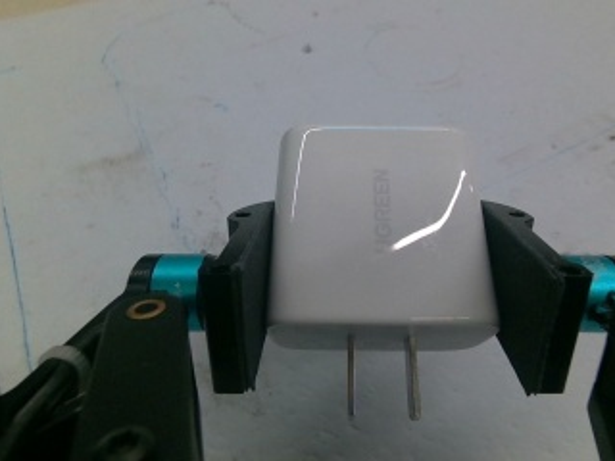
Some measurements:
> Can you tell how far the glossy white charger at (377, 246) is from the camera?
Roughly 95 mm from the viewpoint.
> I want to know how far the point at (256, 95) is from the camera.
About 193 mm from the camera.
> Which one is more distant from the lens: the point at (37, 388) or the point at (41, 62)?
The point at (41, 62) is deeper.
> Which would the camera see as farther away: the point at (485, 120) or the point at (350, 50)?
The point at (350, 50).
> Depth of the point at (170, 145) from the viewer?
Around 176 mm.
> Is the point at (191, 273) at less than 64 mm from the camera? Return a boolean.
False
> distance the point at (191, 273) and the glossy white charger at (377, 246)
I'd say 41 mm.
